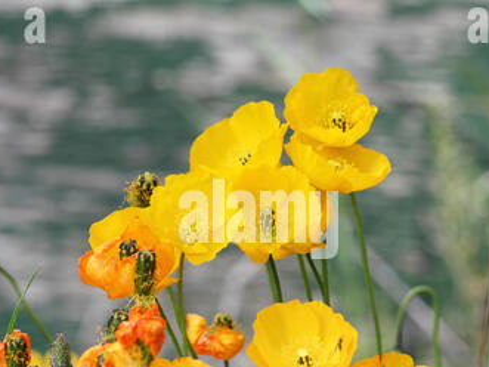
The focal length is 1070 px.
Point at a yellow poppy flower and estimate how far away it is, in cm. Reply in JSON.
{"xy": [302, 345], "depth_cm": 50.5}
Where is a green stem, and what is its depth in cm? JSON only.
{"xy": [367, 271], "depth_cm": 48.9}
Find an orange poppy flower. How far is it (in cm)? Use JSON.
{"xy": [123, 253], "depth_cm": 47.2}
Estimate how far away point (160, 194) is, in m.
0.477
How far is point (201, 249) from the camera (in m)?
0.477
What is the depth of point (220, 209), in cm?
47.7
